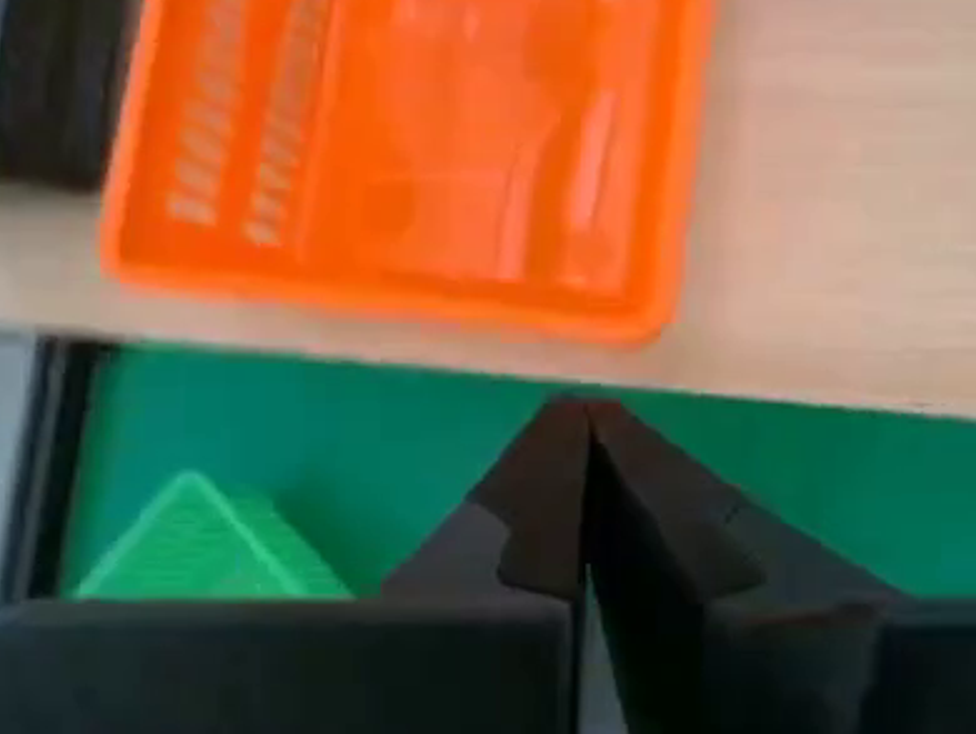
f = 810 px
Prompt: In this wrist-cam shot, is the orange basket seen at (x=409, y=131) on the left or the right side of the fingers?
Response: Left

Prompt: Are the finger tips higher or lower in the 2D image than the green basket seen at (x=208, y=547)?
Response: Higher

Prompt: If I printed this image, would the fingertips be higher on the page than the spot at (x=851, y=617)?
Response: Yes

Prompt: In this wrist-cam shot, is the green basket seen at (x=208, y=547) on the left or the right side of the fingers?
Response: Left

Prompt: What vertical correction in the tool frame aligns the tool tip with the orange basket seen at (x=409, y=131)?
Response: 0.9 inches up

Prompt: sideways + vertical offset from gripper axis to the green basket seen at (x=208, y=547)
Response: 5.2 inches left, 6.0 inches down

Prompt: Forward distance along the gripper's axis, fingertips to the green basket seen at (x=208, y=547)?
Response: 7.1 inches

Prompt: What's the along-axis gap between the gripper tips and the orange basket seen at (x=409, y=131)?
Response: 4.6 inches

